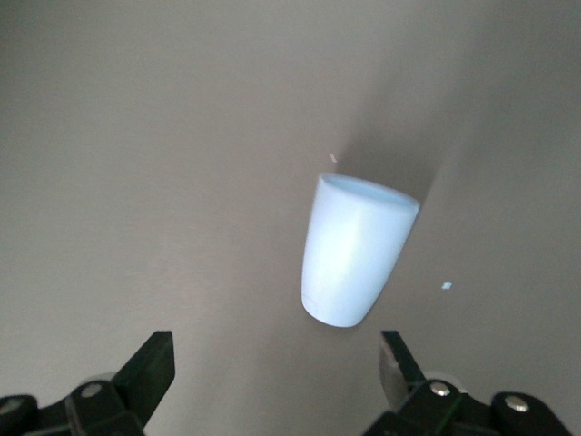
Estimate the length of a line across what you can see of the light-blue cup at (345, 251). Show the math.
Actual size ≈ 6.9 cm
Edge pixels: (307, 240), (393, 266)
Size in the image = sqrt((393 - 307)^2 + (266 - 240)^2) = 90 px
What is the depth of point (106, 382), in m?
0.11
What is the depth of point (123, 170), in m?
0.32
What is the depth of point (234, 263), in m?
0.33
